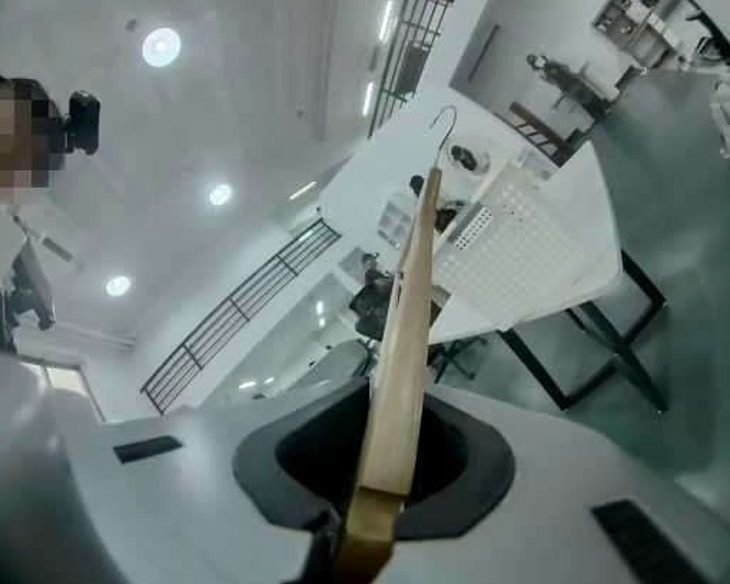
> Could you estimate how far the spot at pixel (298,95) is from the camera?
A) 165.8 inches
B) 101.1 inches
A)
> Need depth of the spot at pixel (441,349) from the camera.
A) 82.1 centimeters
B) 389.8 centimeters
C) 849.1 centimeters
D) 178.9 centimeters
D)
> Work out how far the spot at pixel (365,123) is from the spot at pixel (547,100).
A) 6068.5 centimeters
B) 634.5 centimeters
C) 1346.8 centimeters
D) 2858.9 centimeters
B)
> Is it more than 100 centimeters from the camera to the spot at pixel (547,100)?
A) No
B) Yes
B)
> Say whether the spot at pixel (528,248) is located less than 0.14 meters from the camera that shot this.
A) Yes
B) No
B)
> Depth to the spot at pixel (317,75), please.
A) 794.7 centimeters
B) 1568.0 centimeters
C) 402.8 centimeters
C)
